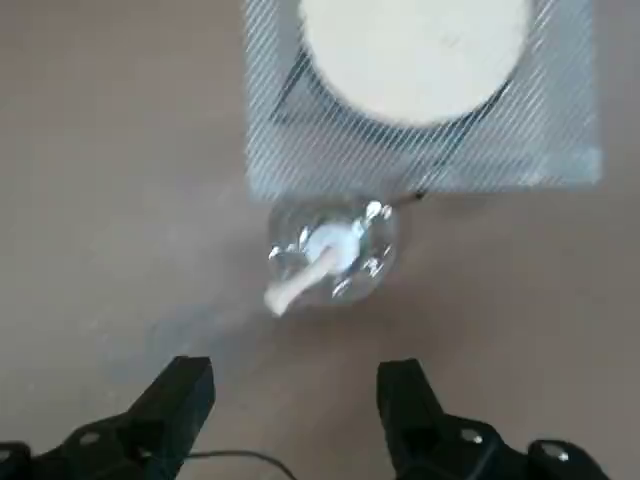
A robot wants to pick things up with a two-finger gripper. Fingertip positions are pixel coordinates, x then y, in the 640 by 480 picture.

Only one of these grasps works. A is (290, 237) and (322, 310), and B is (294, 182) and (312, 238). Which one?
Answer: A

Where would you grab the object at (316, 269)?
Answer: [[300, 244], [319, 299]]

